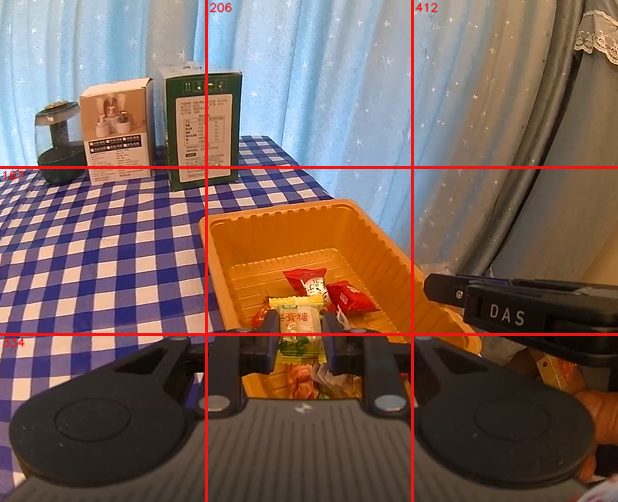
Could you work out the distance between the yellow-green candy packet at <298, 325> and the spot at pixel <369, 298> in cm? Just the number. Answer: 21.0
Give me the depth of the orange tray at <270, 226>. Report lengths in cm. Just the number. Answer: 37.7
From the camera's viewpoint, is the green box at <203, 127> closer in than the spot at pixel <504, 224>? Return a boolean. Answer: True
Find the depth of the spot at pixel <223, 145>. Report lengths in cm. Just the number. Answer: 48.4
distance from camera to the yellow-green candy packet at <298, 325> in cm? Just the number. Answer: 14.2
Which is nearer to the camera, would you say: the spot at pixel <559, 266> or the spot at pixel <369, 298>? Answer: spot at pixel <369, 298>
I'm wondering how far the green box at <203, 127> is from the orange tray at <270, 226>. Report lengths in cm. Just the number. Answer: 22.3
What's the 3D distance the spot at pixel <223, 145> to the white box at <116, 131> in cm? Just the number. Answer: 21.6
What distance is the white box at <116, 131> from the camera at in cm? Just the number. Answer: 44.0
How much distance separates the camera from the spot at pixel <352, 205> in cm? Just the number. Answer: 41.3
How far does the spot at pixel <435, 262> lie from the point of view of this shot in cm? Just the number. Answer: 126.6
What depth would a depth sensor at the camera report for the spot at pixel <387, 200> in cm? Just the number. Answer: 101.6
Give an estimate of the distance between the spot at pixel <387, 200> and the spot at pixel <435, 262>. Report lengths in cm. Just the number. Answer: 44.6
